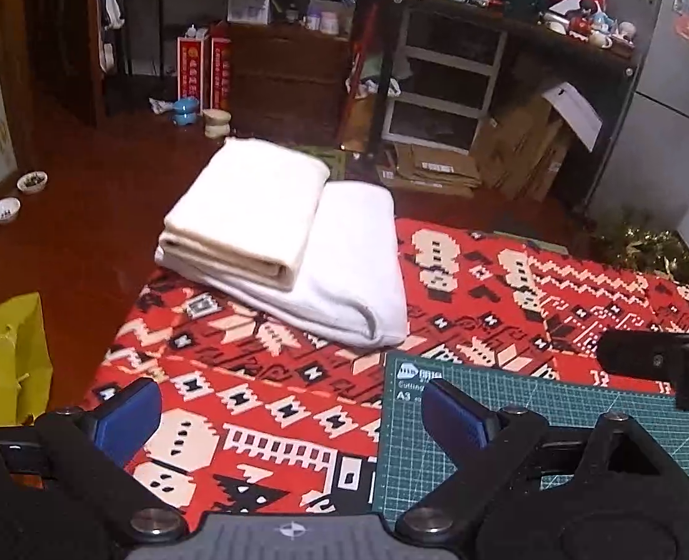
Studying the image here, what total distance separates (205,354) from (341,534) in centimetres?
39.8

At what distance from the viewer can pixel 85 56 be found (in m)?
1.657

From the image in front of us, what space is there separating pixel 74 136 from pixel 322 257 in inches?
72.91

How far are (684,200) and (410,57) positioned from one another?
1399mm

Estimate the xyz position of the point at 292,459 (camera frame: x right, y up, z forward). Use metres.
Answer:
(-0.042, -0.150, 0.368)

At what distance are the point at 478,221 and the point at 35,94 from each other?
232.0cm

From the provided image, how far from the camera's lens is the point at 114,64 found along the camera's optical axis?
1.713 meters

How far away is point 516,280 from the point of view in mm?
614

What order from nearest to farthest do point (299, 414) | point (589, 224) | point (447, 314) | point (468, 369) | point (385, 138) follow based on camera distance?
point (299, 414) → point (468, 369) → point (447, 314) → point (589, 224) → point (385, 138)

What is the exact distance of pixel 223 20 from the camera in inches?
70.37

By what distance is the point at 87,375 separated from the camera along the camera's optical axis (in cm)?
95.7

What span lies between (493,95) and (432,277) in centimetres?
166.0

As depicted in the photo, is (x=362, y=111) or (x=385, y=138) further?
(x=385, y=138)

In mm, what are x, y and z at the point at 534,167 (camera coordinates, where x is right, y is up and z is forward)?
(789, 453, 1762)

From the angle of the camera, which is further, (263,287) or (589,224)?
(589,224)

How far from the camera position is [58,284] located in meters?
1.139

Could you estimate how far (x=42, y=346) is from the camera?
2.698ft

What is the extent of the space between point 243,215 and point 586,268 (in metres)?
0.531

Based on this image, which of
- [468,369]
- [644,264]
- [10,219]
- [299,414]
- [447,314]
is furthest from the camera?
[644,264]

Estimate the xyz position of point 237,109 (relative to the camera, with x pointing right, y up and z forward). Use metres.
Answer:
(-0.464, 0.764, 1.933)

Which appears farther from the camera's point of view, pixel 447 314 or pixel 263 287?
pixel 447 314

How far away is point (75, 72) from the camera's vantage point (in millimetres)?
1792

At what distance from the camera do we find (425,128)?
6.733 ft
